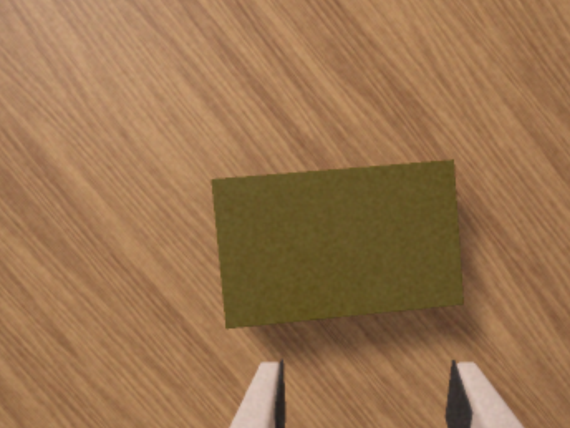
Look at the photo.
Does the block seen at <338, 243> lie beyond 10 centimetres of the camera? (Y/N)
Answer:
Y
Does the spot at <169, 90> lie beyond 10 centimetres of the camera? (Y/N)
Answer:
Y
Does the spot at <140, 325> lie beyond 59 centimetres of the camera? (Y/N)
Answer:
N
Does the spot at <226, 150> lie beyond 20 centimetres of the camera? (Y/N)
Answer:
Y
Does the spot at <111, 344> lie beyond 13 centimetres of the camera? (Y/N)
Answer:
Y
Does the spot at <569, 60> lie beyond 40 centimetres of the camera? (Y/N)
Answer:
N
